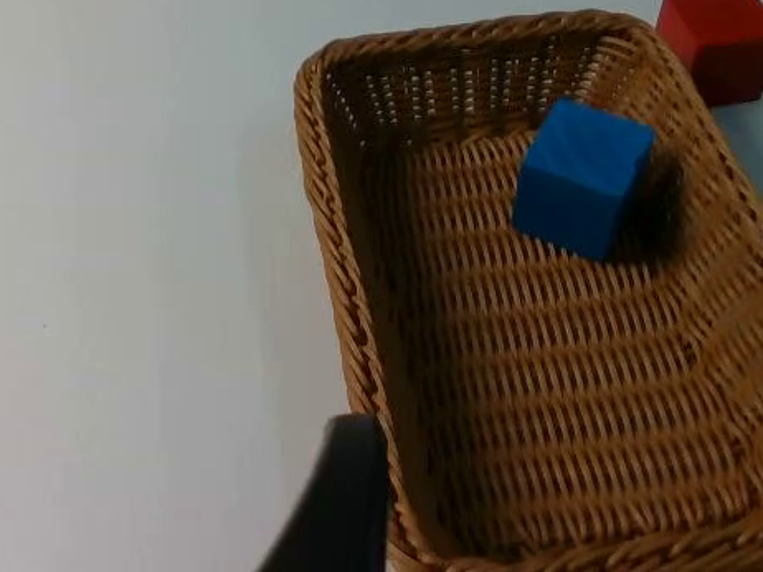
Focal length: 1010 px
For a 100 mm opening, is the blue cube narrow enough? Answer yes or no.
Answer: Yes.
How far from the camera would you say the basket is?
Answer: 449 mm.
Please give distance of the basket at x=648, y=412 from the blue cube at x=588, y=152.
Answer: 121 mm.
